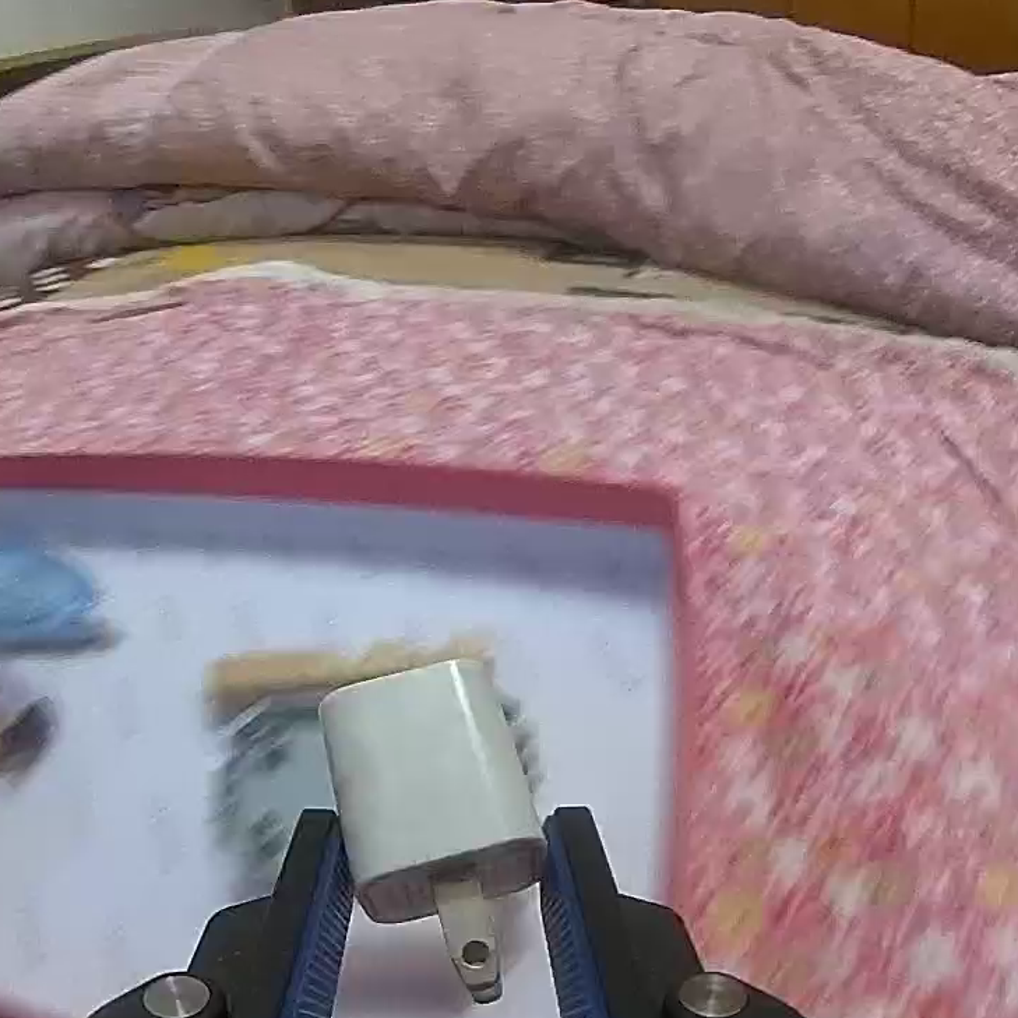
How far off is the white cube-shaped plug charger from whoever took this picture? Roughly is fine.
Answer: 11cm.
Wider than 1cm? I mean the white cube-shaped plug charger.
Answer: Yes.
